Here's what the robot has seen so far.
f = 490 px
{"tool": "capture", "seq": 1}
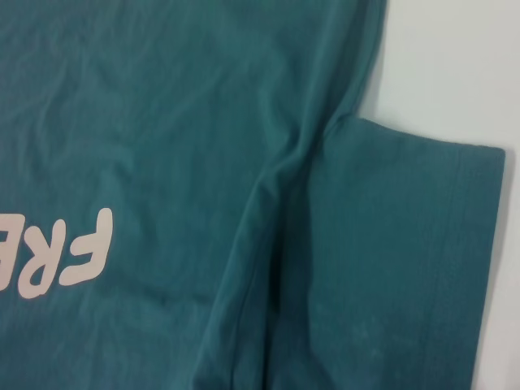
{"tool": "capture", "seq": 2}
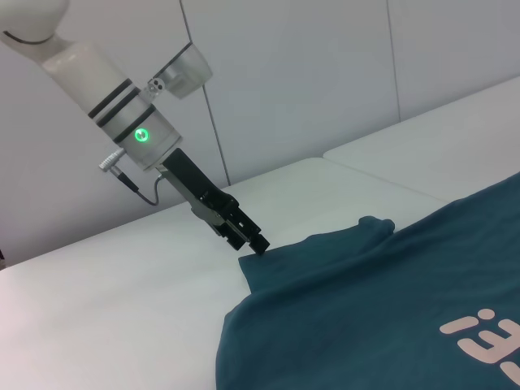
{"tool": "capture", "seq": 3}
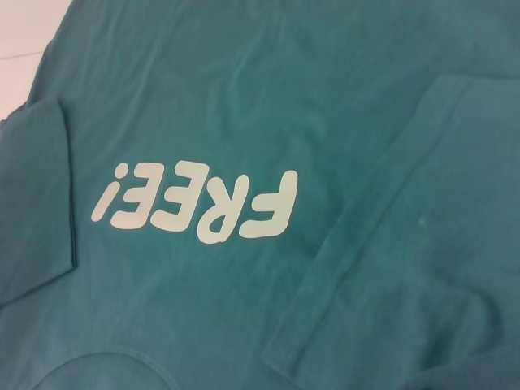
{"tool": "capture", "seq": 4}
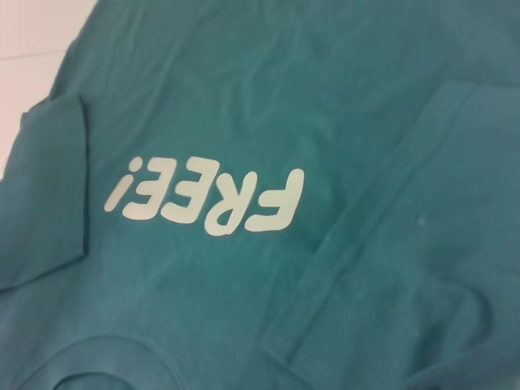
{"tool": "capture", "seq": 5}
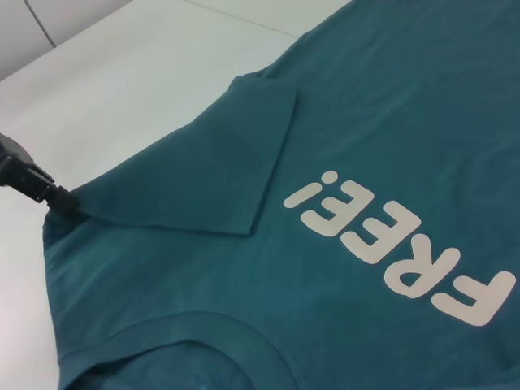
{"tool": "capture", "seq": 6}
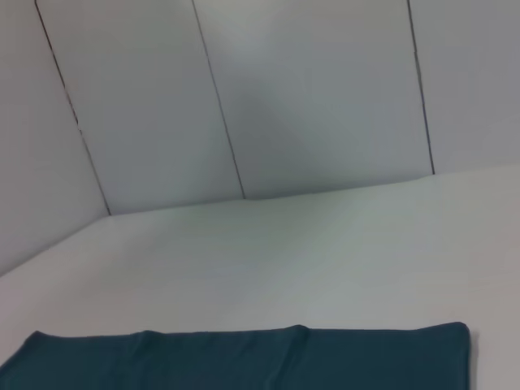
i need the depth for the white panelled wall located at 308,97 approx. 902 millimeters
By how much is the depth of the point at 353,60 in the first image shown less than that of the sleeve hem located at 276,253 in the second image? 319 millimeters
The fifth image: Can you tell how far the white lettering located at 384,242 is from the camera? approx. 345 millimeters
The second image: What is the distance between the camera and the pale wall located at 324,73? approx. 849 millimeters
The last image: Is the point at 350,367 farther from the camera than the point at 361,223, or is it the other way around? the point at 361,223
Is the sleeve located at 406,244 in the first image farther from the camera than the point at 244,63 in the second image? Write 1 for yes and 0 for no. 0
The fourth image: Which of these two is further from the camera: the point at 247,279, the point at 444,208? the point at 247,279
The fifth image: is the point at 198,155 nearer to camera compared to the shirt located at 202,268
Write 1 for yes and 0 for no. 0
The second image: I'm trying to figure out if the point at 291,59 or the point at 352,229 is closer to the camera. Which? the point at 352,229
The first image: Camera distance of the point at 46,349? approx. 275 millimeters
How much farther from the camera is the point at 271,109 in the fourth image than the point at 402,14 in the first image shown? 79 millimeters
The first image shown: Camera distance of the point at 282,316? approx. 228 millimeters
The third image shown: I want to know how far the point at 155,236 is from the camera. approx. 327 millimeters
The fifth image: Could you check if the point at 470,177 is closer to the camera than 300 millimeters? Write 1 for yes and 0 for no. 0
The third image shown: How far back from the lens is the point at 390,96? approx. 283 millimeters
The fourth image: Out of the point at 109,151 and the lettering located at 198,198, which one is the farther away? the point at 109,151
